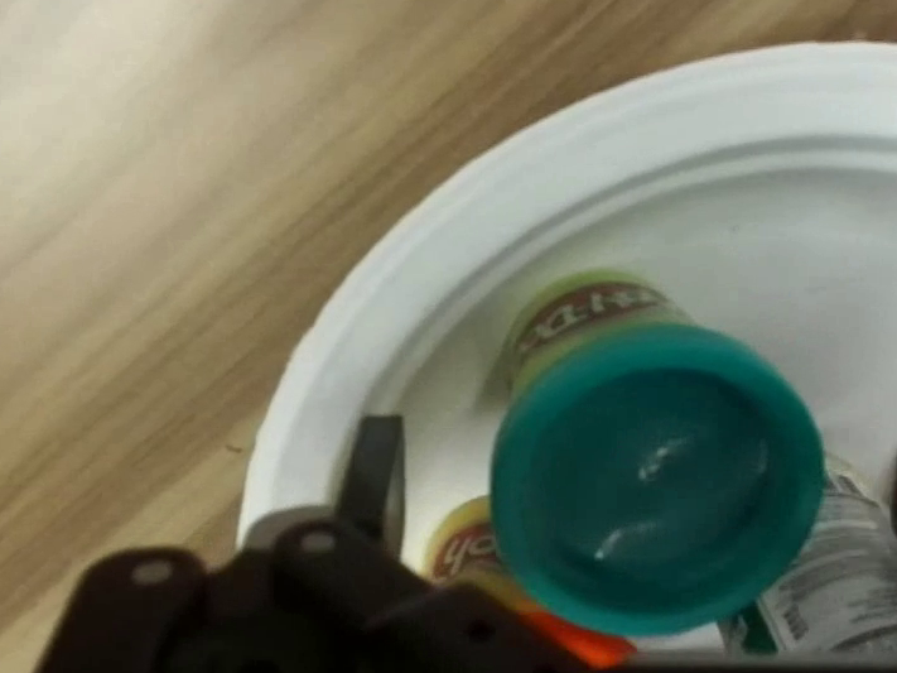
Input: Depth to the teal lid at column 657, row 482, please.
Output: 14 cm.
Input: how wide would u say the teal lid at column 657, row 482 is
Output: 5 cm.
